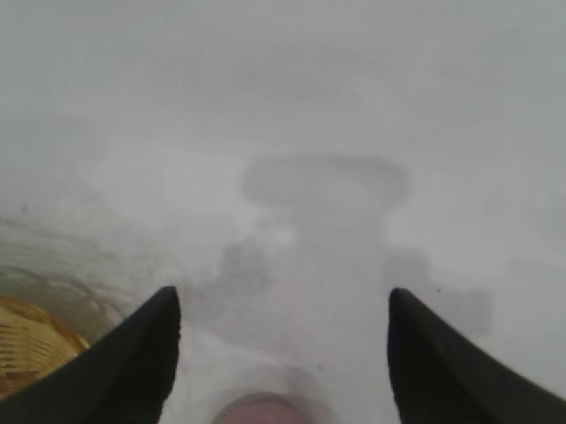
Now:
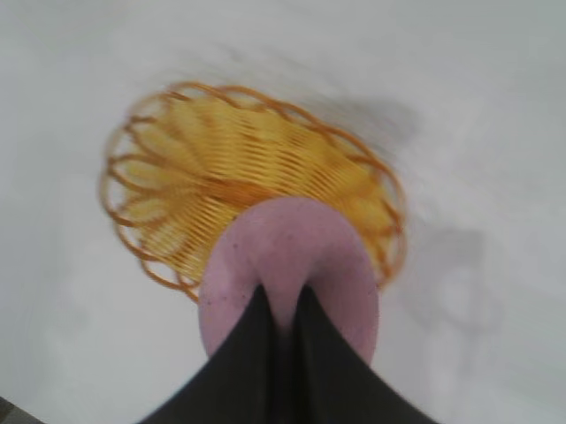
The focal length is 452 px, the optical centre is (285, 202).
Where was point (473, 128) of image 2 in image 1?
[211, 249]
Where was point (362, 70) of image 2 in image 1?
[86, 222]
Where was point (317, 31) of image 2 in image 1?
[32, 196]
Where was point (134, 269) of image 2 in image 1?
out of view
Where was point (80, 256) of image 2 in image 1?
out of view
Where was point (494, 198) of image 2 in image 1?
[253, 316]
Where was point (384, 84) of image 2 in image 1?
[111, 230]
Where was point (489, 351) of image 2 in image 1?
out of view
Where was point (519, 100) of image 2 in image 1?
[245, 209]
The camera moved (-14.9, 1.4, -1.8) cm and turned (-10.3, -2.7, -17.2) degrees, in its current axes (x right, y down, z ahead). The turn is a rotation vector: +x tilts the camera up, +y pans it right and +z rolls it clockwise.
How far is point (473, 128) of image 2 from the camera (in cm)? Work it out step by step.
In image 1: (211, 249)
Lens distortion: small
Without the rotation = (211, 249) rotated by (10.3, 2.7, 17.2) degrees = (234, 148)
Parallax in x = 234 - 473 = -239 px
Pixels from centre = 234 - 285 = -51 px
Depth = (focal length * move right - pixels from centre * move ahead) / parallax = (452 * (-14.9) - (-51) * (-1.8)) / (-239) = (-6734.8 - 91.8) / (-239) = -6826.6 / (-239) = 28.6 cm
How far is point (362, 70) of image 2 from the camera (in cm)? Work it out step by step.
In image 1: (86, 222)
Lens distortion: small
Without the rotation = (86, 222) rotated by (10.3, 2.7, 17.2) degrees = (122, 85)
Parallax in x = 122 - 362 = -240 px
Pixels from centre = 122 - 285 = -163 px
Depth = (focal length * move right - pixels from centre * move ahead) / parallax = (452 * (-14.9) - (-163) * (-1.8)) / (-240) = (-6734.8 - 293.4) / (-240) = -7028.2 / (-240) = 29.3 cm
